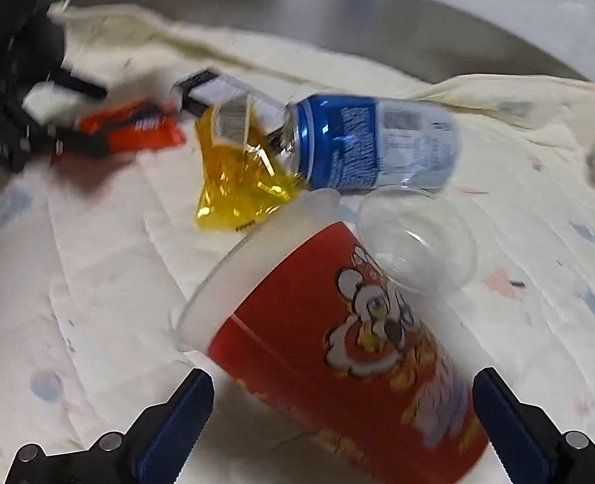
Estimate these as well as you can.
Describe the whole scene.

A red cup with a cartoon lion-dance style figure and a whitish rim lies on its side on a pale patterned quilted cloth, with dark gripper fingers at the bottom edge. Behind it are a clear plastic cup or lid, a blue and silver can on its side, and a shiny yellow wrapper. A red packet and a dark-edged item lie farther back, near a dark object at the left edge.

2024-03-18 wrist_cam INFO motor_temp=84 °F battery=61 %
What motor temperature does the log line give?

84 °F

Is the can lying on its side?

Yes, the can is lying on its side.

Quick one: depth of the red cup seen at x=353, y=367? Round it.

Close to 4 inches.

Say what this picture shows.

A gripper's view of a red cartoon-printed cup, a blue and silver can, a clear plastic item and some small packets lying on a pale quilted cloth.

